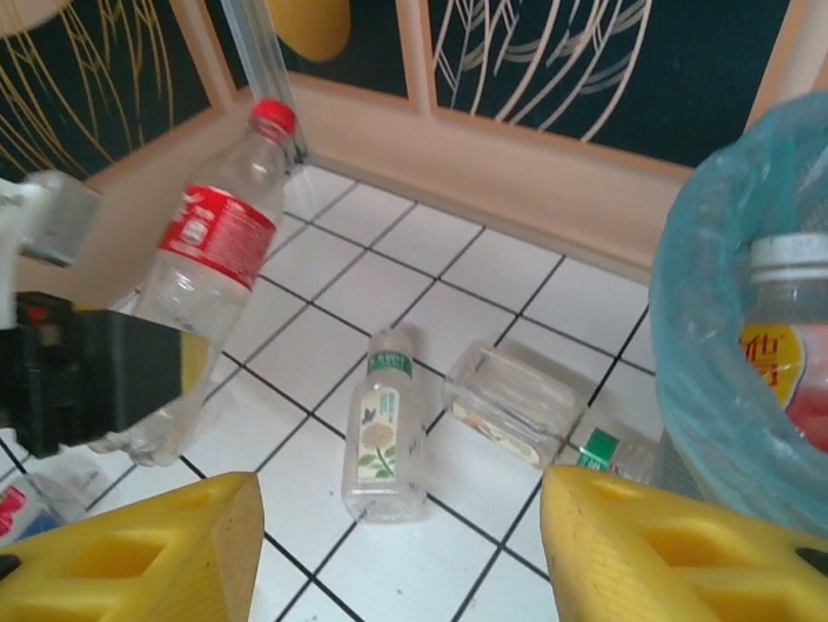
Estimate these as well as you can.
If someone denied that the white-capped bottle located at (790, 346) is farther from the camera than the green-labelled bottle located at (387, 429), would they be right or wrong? right
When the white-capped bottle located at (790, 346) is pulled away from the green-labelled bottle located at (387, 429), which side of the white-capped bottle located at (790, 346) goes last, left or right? left
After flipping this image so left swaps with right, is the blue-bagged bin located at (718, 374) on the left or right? left
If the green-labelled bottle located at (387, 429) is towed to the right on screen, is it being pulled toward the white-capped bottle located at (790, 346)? yes
